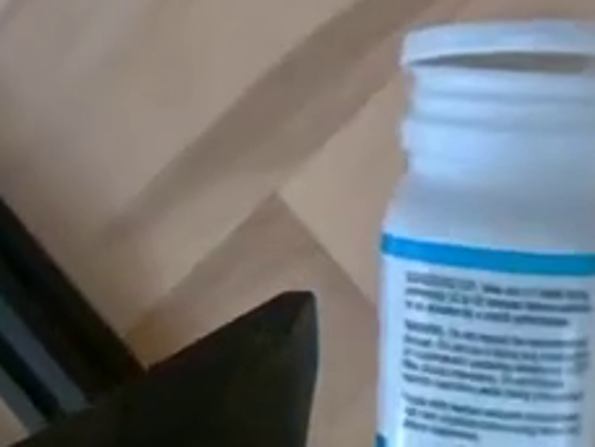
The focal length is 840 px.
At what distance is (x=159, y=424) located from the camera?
3.10 inches

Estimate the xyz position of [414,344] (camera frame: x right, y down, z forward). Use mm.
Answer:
(16, 17, 116)

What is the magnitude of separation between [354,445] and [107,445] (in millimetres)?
114

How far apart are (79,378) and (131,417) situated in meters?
0.115

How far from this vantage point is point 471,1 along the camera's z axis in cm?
15.5

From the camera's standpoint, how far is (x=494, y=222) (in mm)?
110

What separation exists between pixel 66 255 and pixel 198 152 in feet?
0.128

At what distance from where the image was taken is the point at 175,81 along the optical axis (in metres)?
0.178

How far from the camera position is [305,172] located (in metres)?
0.172

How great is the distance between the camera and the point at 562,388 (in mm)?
110

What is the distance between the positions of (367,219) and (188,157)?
1.56 inches

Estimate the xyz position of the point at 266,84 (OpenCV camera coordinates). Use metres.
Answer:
(-0.006, -0.028, 0.172)

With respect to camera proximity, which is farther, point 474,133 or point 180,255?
point 180,255

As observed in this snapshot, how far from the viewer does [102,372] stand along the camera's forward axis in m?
0.191

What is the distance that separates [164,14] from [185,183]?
34mm

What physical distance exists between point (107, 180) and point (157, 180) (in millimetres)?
11

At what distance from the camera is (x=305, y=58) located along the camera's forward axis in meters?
0.168

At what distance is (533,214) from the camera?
0.109 meters

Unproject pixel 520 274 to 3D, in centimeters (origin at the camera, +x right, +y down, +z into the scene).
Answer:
(3.0, 0.7, 10.9)

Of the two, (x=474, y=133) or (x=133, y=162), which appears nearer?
(x=474, y=133)
